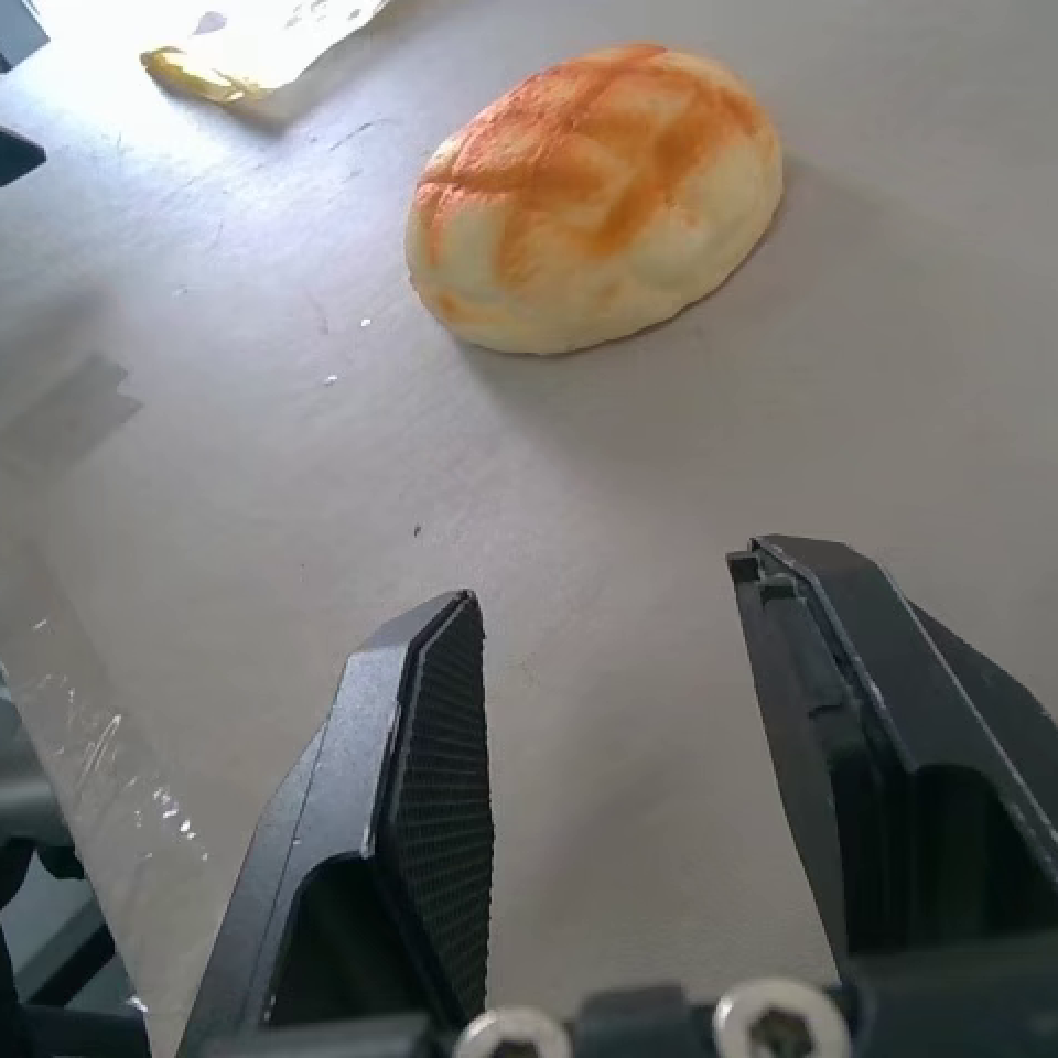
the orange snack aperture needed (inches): 3.3
